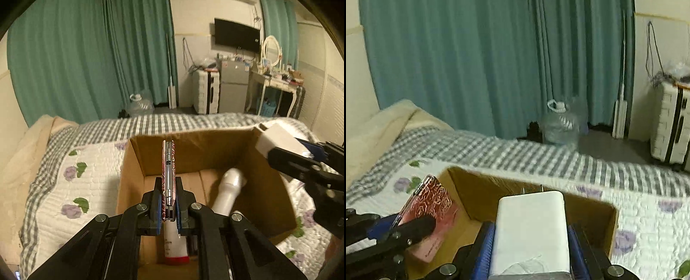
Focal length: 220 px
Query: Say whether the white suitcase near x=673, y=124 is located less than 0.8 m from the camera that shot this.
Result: No.
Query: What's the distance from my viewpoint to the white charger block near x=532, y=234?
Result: 0.10 m.
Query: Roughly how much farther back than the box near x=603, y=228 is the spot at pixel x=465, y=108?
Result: 1.19 m.
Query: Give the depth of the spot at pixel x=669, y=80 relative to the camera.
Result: 1.30 m.
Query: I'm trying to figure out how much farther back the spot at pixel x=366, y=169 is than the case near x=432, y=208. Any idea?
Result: 0.31 m.
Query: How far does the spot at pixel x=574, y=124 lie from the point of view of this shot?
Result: 1.48 m.
